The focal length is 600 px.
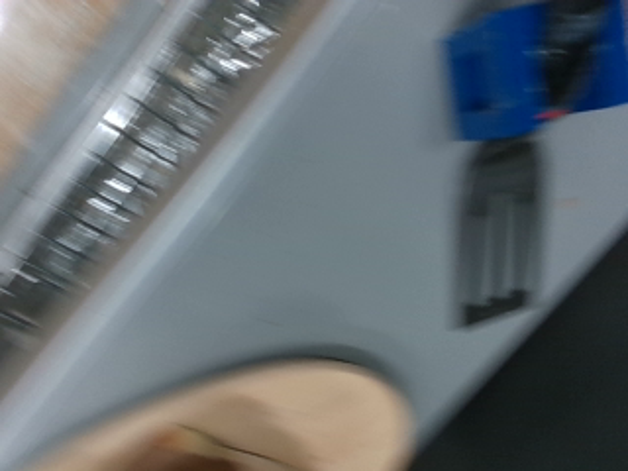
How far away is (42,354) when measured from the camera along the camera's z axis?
242 mm

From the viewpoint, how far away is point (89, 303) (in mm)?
238

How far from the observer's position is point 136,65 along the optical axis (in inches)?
13.68

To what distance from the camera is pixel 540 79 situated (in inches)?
7.68

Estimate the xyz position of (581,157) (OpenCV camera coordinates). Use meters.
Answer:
(0.115, -0.033, 0.268)

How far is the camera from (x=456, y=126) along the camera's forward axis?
0.23 meters

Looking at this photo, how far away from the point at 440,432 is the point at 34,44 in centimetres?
41.0

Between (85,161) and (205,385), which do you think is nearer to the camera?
(205,385)

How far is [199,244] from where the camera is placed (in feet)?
0.77

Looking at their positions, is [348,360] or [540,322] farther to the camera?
[540,322]

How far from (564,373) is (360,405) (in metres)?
0.23

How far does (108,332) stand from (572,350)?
0.34 meters

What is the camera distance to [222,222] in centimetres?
23.4

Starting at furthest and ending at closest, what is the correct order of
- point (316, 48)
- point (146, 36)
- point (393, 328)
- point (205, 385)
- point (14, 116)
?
point (14, 116)
point (146, 36)
point (393, 328)
point (205, 385)
point (316, 48)

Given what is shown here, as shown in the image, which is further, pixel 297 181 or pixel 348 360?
pixel 348 360

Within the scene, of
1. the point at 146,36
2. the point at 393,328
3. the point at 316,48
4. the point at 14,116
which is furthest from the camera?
the point at 14,116

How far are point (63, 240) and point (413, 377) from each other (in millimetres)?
232

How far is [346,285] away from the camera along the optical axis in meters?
0.26

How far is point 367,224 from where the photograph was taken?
9.92 inches

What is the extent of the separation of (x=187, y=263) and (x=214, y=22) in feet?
0.53

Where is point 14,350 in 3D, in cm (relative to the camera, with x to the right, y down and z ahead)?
(-16.9, 6.4, 33.2)

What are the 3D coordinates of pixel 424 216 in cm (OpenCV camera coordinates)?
(4.4, -0.7, 25.8)

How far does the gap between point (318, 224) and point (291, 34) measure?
0.07 meters
